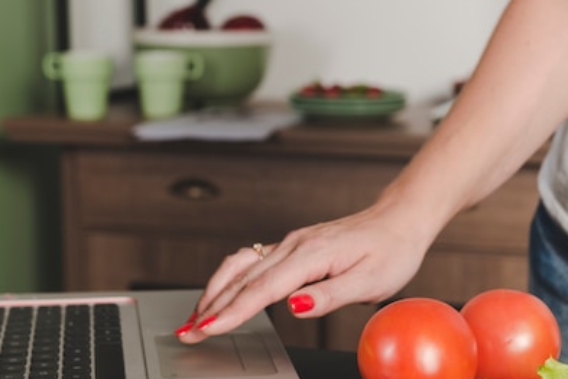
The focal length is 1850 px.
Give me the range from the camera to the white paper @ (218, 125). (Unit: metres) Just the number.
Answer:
2.51
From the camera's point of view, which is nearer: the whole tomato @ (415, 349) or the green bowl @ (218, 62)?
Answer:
whole tomato
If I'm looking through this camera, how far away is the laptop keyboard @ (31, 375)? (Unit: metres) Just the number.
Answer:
1.24
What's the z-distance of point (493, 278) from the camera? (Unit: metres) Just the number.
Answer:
2.46
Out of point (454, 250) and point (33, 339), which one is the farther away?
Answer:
point (454, 250)
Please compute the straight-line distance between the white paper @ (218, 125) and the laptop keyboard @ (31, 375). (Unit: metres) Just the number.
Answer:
1.29
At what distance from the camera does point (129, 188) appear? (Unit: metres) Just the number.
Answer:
2.59
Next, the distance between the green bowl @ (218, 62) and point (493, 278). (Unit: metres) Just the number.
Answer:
0.52
